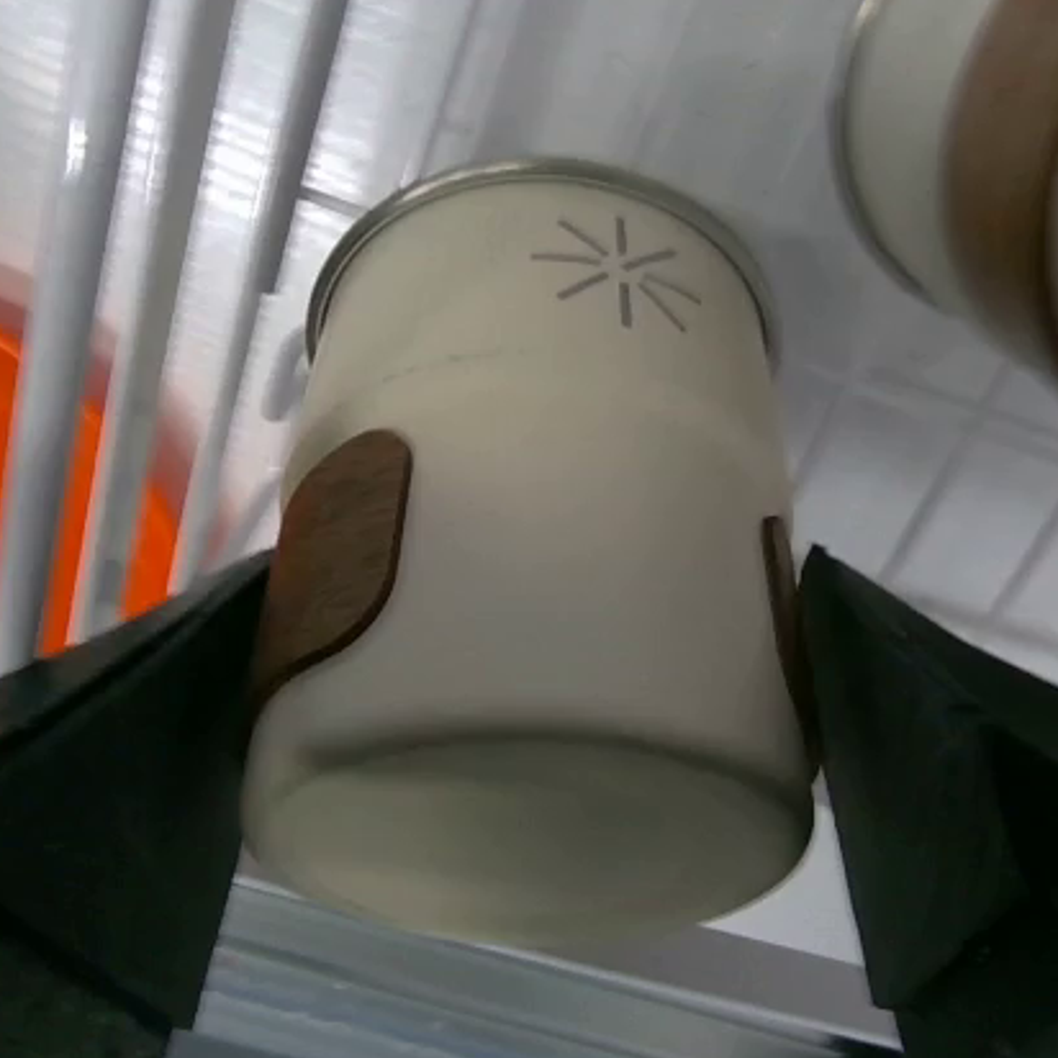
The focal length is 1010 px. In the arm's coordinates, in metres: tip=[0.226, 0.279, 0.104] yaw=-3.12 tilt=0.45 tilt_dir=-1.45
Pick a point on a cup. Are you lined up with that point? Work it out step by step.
Cup: pixel (532, 694)
Going straight down, the gripper lands at: (541, 578)
Gap right in the image ≈ 0.004 m
Gap up in the image ≈ 0.014 m (as if seen from straight overhead; perspective puts the point's pixel below the landing spot)
Image right, in the arm's axes = (cos(yaw), sin(yaw)) = (cos(-3.12), sin(-3.12)) = (-1.000, -0.022)
Image up, in the arm's axes = (-sin(yaw), cos(yaw)) = (0.022, -1.000)
Move = gap right × image right + gap up × image up = 0.004 × (-1.000, -0.022) + 0.014 × (0.022, -1.000) = (-0.004, -0.014) m
New position = tip + move = (0.226, 0.279) + (-0.004, -0.014) = (0.222, 0.265) m
Distance to move = √((-0.004)² + (-0.014)²) = 0.015 m
Lined up (within 0.02 m)? 0.015 < 0.02, so yes
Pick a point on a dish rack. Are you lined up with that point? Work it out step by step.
Dish rack: pixel (635, 6)
Going straight down, the gripper lands at: (541, 578)
Gap right in the image ≈ 0.013 m
Gap up in the image ≈ 0.076 m
Image right, in the arm's axes = (cos(yaw), sin(yaw)) = (cos(-3.12), sin(-3.12)) = (-1.000, -0.022)
Image up, in the arm's axes = (-sin(yaw), cos(yaw)) = (0.022, -1.000)
Move = gap right × image right + gap up × image up = 0.013 × (-1.000, -0.022) + 0.076 × (0.022, -1.000) = (-0.011, -0.076) m
New position = tip + move = (0.226, 0.279) + (-0.011, -0.076) = (0.215, 0.203) m
Distance to move = √((-0.011)² + (-0.076)²) = 0.077 m
Lined up (within 0.02 m)? 0.077 ≥ 0.02, so no
